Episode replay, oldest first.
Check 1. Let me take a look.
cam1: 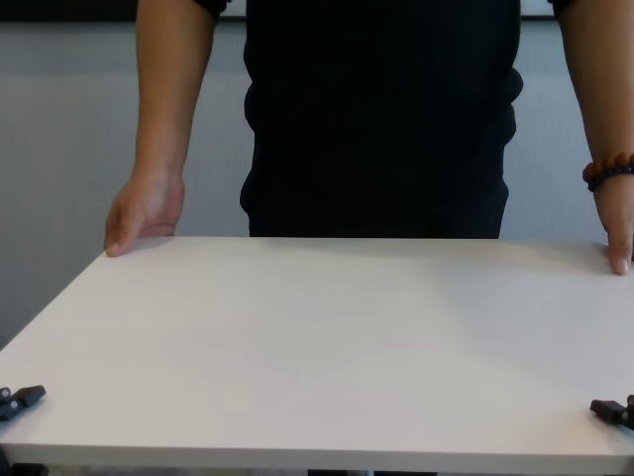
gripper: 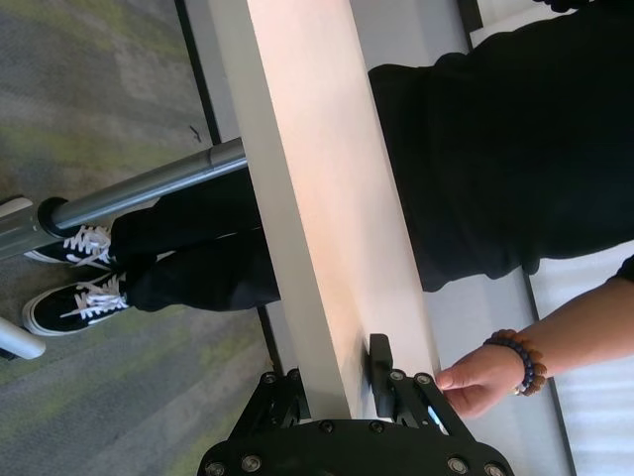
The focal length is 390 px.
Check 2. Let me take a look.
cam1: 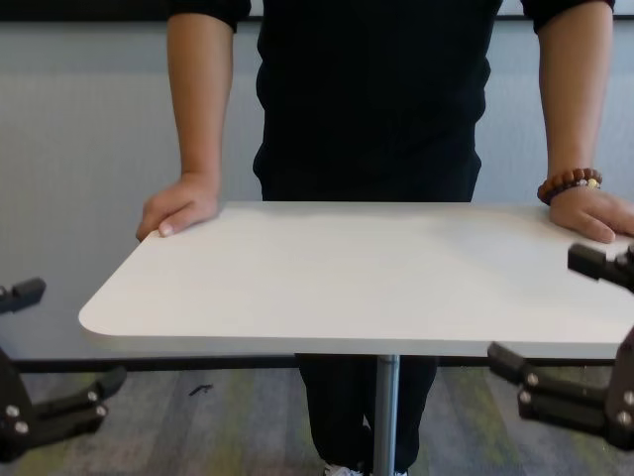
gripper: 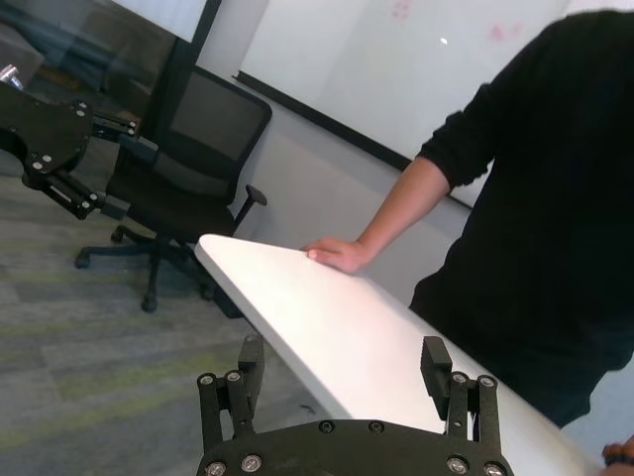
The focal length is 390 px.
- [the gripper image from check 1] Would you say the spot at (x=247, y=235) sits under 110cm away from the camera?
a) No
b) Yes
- b)
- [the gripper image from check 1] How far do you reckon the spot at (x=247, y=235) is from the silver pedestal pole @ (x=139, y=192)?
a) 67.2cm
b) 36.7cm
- b)
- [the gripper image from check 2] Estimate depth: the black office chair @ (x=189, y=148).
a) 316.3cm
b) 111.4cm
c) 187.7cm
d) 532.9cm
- c)
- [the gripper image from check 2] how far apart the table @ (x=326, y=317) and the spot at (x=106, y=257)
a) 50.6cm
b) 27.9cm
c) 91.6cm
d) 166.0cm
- d)
